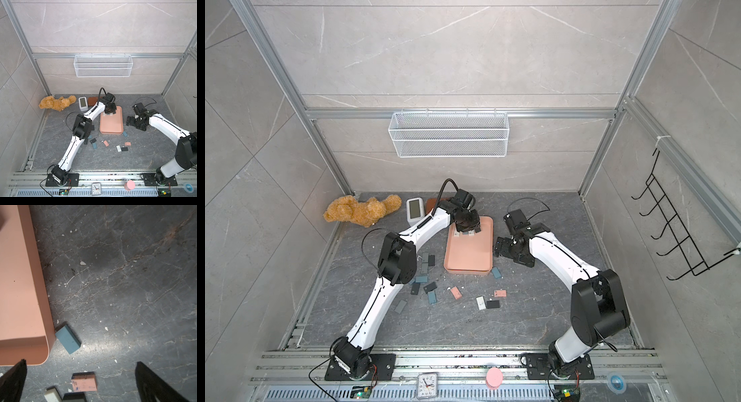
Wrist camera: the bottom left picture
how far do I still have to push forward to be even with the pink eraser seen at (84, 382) approx. 5.8 cm
